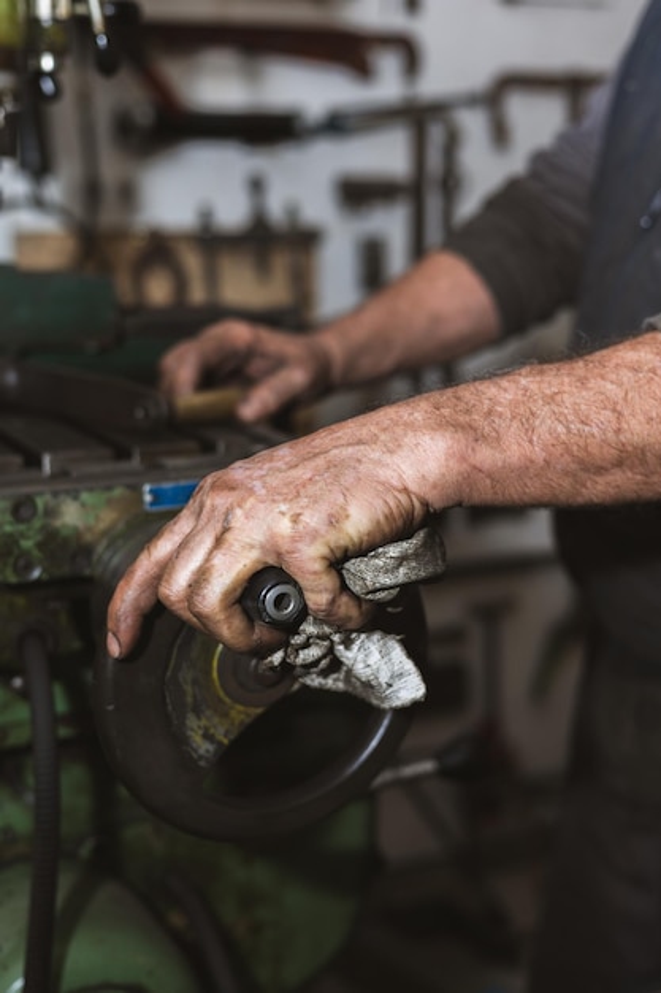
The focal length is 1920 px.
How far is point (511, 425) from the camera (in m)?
0.986
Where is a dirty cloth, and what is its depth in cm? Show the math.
Pixel: (370, 647)
Opposite edges: (333, 689), (428, 527)
Apparent span = sqrt((428 - 333)^2 + (689 - 527)^2) = 188 px
Physical span: about 9.5 cm
Distance from the camera = focal length * physical span / apparent span = 1920 * 9.5 / 188 = 97.0 cm
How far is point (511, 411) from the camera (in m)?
0.989
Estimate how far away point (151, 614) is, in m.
0.986
